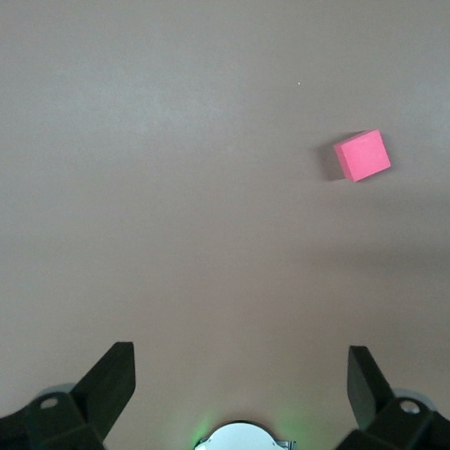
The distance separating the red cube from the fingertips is 44 centimeters.
